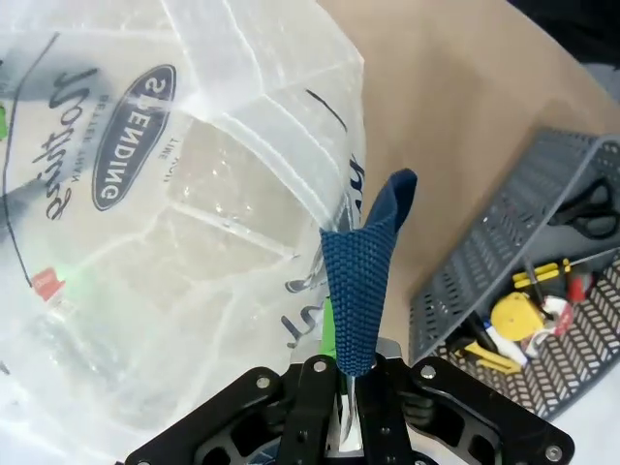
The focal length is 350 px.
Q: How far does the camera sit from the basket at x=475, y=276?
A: 29.7 centimetres
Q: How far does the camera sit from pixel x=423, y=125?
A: 33.9 centimetres
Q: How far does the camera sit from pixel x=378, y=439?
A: 7.3 centimetres
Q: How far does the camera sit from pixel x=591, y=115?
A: 29.1 centimetres
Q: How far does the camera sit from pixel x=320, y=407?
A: 8.6 centimetres
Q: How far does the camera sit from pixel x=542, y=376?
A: 37.9 centimetres
